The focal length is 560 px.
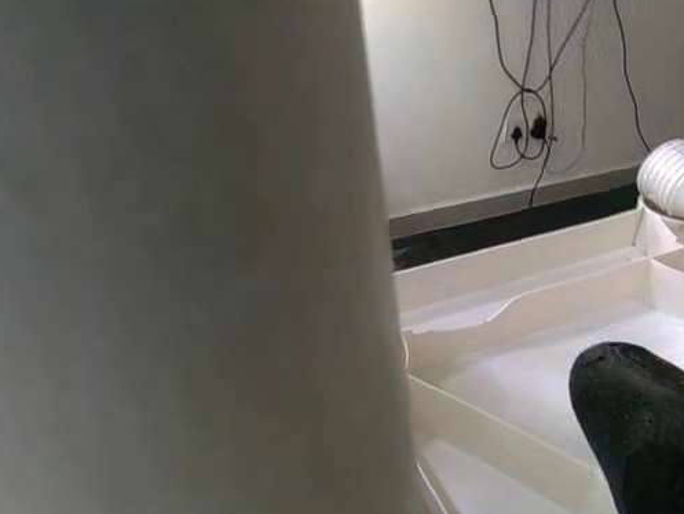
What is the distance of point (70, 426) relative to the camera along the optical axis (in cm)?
4.6

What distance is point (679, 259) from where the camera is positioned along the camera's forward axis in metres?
0.316

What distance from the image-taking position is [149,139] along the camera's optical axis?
43 mm

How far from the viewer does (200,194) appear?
0.045 m

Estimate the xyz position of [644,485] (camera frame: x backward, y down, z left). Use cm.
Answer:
(-7.6, 3.1, -4.1)

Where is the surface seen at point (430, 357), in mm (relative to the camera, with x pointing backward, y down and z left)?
(-276, 50, -43)

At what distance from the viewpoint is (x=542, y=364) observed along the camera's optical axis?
27.0cm

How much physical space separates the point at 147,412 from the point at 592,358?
0.072 m

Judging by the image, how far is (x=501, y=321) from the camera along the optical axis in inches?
11.55

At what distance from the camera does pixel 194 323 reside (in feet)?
0.150

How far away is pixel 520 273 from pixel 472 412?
0.407 ft

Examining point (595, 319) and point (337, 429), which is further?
point (595, 319)

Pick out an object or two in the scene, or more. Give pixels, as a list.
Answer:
- wall [531, 120]

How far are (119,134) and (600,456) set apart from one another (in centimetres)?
8.1

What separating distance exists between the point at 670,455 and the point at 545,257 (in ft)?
0.913

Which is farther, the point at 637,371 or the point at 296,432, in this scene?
the point at 637,371

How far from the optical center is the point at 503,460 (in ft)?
0.742
